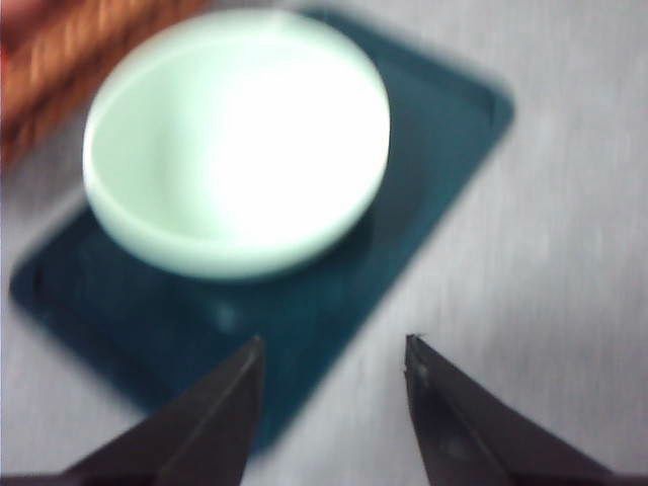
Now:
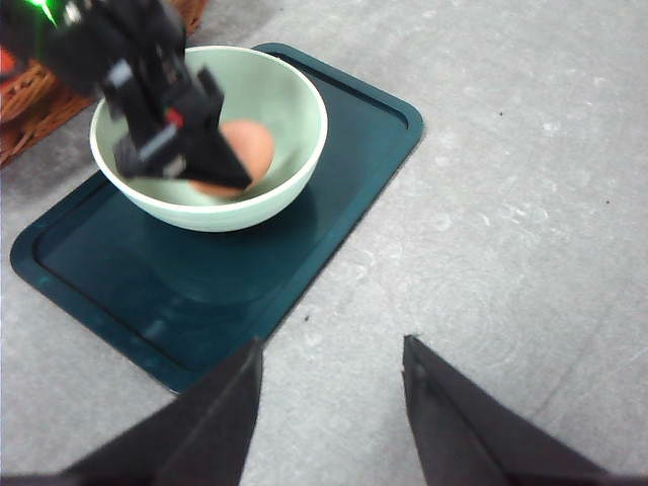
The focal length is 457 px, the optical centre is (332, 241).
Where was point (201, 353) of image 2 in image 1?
hidden
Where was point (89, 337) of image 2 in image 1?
[103, 391]
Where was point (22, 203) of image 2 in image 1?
[25, 216]
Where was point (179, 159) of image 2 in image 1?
moved
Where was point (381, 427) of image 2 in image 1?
out of view
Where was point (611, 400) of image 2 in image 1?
out of view
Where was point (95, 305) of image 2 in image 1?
[108, 351]
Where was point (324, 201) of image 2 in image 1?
[383, 209]
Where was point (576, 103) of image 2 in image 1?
out of view
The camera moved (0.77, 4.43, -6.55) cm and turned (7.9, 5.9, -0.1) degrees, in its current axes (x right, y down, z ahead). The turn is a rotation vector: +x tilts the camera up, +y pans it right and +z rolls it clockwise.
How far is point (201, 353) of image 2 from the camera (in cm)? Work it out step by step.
Match in image 1: hidden, so can't triangulate
Estimated depth ≈ 25.3 cm
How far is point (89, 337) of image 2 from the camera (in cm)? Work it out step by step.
Match in image 1: (103, 391)
Lens distortion: small
With the camera's turn undone = (103, 391) rotated by (-7.9, -5.9, 0.1) degrees = (24, 476)
Disparity in y = 476 - 337 = 139 px
Pixels from centre = 476 - 241 = 235 px
Depth = (focal length * move down - pixels from centre * move ahead) / disparity = (457 * 4.43 - 235 * (-6.55)) / 139 = (2024.51 - (-1539.25)) / 139 = 3563.76 / 139 = 25.6 cm
